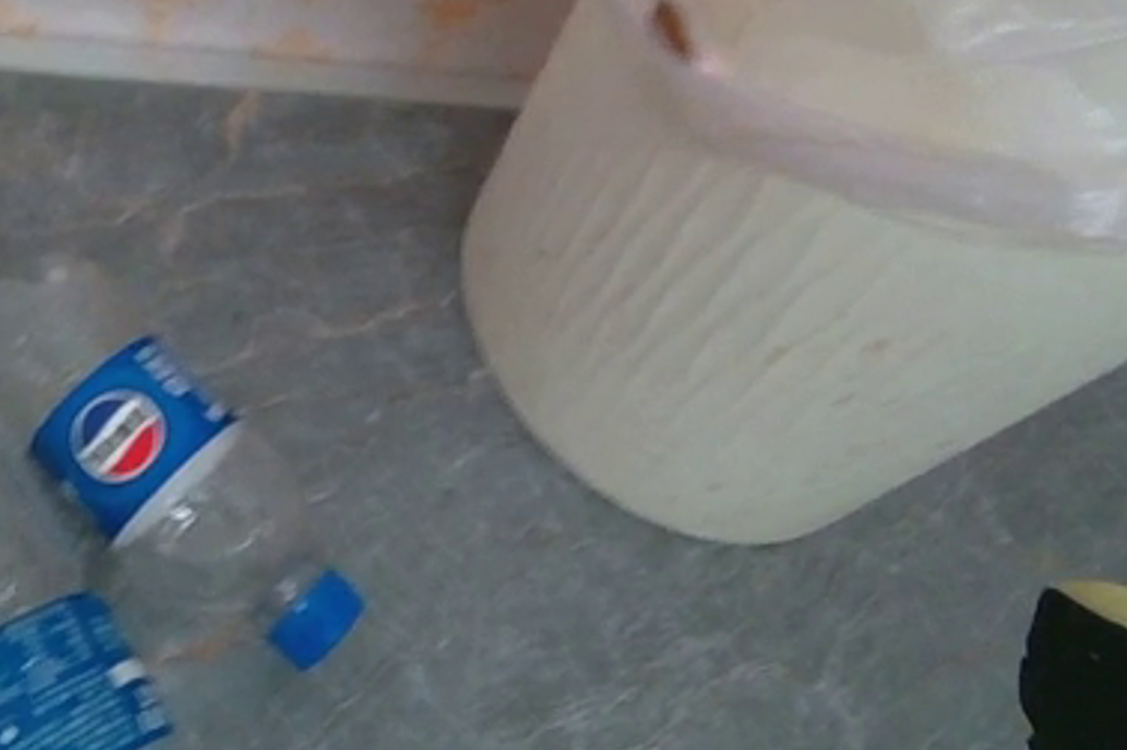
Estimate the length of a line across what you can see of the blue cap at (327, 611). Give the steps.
Real size: about 2.9 cm
Endpoints: (284, 655), (352, 587)
Size in pixels = sqrt((352 - 284)^2 + (655 - 587)^2) = 96 px
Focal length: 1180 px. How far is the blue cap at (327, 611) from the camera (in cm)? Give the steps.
Distance = focal length * real size / size in pixels = 1180 * 2.9 / 96 = 35.6 cm
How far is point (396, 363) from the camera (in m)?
0.481
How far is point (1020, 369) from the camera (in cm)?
36.5
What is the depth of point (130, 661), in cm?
32.3
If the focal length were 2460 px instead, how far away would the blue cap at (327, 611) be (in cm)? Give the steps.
Distance = focal length * real size / size in pixels = 2460 * 2.9 / 96 = 74.3 cm
